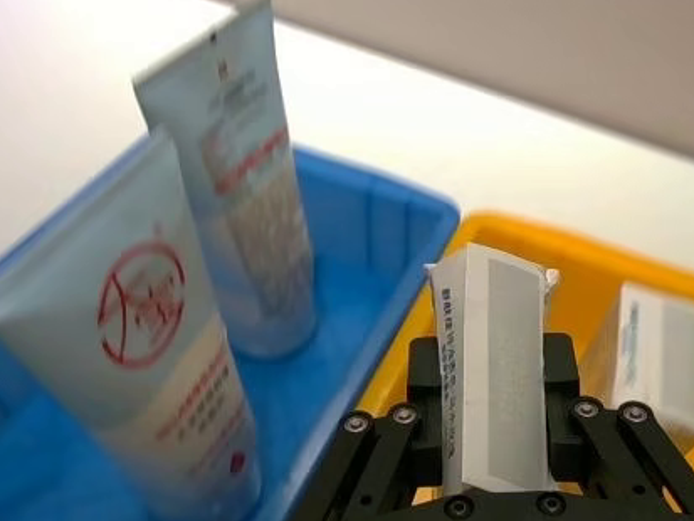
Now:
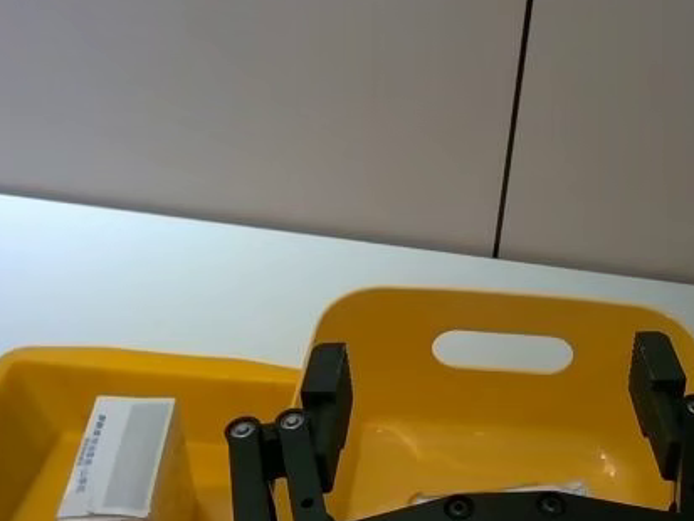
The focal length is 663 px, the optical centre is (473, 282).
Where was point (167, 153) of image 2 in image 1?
[580, 47]
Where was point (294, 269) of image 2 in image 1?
[686, 198]
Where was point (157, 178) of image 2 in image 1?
[554, 73]
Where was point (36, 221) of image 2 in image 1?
[426, 94]
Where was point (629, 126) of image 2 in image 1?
out of view
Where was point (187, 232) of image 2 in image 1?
[572, 136]
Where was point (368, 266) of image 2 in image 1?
out of view
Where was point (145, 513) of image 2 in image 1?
out of view
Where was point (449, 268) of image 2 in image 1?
out of view
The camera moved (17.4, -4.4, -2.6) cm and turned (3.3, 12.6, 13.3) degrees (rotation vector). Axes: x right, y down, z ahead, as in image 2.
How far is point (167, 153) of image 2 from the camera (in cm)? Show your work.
Same point in image 1: (580, 47)
Lens distortion: small
Corrected for the turn = (580, 47) rotated by (-3.3, -12.6, -13.3) degrees = (383, 88)
Disparity in x = 383 − 167 = 216 px
Pixels from centre = 383 − 473 = -90 px
Depth = (focal length × move right − pixels from centre × move ahead) / disparity = (663 × 17.4 − (-90) × (-2.6)) / 216 = (11536.2 − 234) / 216 = 11302.2 / 216 = 52.3 cm
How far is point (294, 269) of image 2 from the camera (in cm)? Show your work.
Same point in image 1: (686, 198)
Lens distortion: small
Corrected for the turn = (686, 198) rotated by (-3.3, -12.6, -13.3) degrees = (515, 211)
Disparity in x = 515 − 294 = 221 px
Pixels from centre = 515 − 473 = 42 px
Depth = (focal length × move right − pixels from centre × move ahead) / disparity = (663 × 17.4 − 42 × (-2.6)) / 221 = (11536.2 − (-109.2)) / 221 = 11645.4 / 221 = 52.7 cm
